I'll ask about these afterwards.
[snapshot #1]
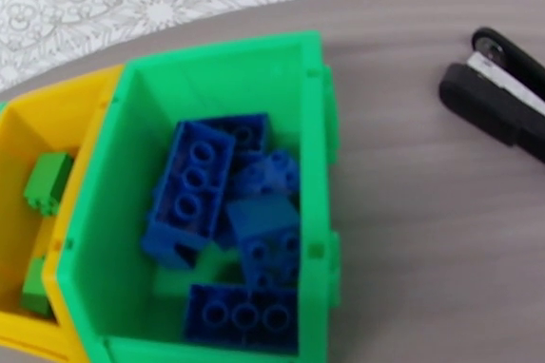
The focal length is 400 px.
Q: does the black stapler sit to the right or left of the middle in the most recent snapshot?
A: Right
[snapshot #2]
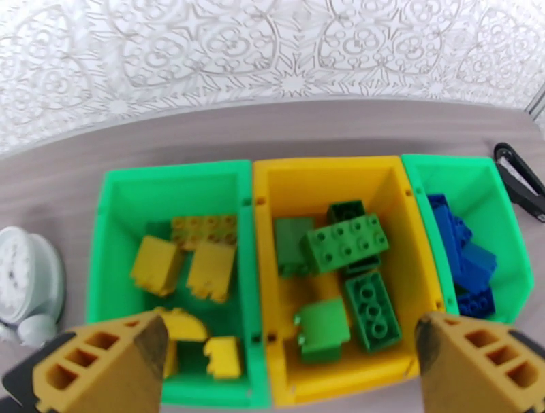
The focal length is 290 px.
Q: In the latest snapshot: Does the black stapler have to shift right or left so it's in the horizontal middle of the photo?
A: Left
